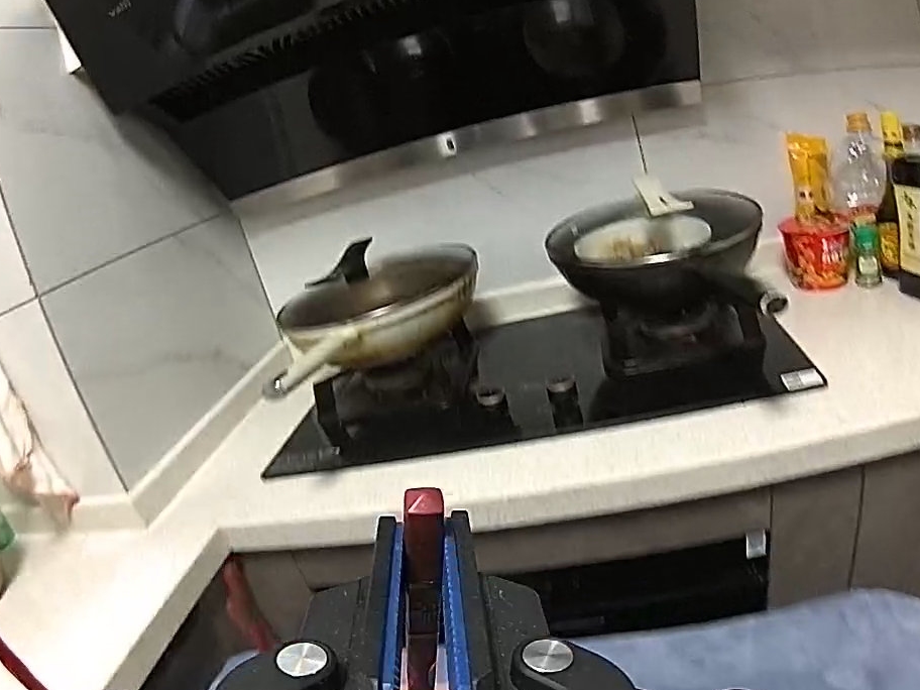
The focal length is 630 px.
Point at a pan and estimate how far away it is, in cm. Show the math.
Position in the image: (361, 317)
Opposite edges: (281, 330), (476, 271)
Span in pixels = √((476 - 281)² + (330 - 271)²) = 204 px
True span ≈ 30.1 cm
Depth = focal length × true span / span in pixels = 630 × 30.1 / 204 = 93.0 cm
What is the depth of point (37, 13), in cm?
69.9
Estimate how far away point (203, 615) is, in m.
0.720
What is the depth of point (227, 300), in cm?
114.9
